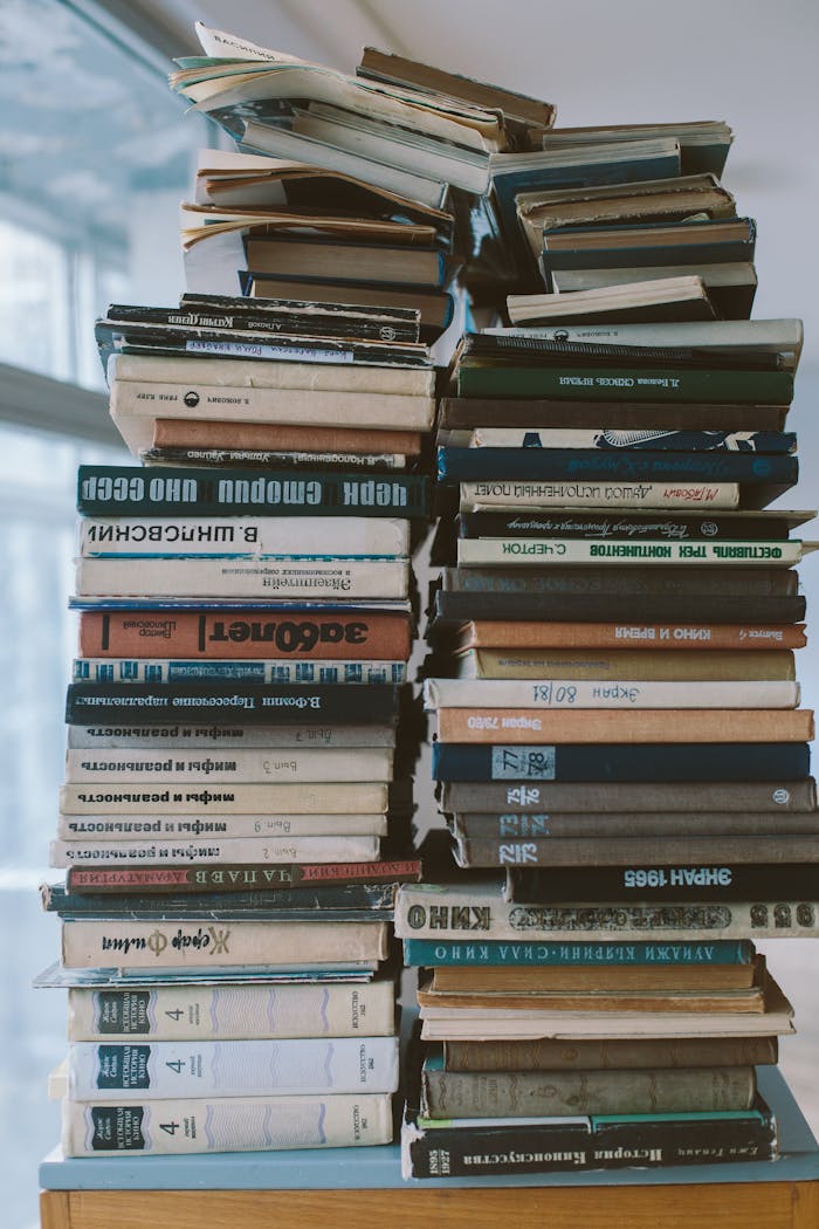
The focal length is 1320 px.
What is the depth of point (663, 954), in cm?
76.1
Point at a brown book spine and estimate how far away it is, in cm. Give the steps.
Position in the image: (634, 636)
Edge pixels: (465, 636), (805, 638)
Span in the image = √((805 - 465)² + (638 - 636)²) = 340 px
Real span ≈ 20.0 cm
Distance from the camera = focal length × real span / span in the image = 1320 × 20.0 / 340 = 77.6 cm
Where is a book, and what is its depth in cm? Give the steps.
Position in the image: (620, 761)
Edge pixels: (432, 761), (809, 761)
Span in the image = 809 - 432 = 377 px
Real span ≈ 21.6 cm
Distance from the camera = focal length × real span / span in the image = 1320 × 21.6 / 377 = 75.6 cm
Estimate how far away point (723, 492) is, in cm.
77.8
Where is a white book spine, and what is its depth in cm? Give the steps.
Position in the image: (604, 693)
Edge pixels: (424, 693), (796, 693)
Span in the image = 796 - 424 = 372 px
Real span ≈ 21.6 cm
Distance from the camera = focal length × real span / span in the image = 1320 × 21.6 / 372 = 76.6 cm
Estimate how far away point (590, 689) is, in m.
0.768
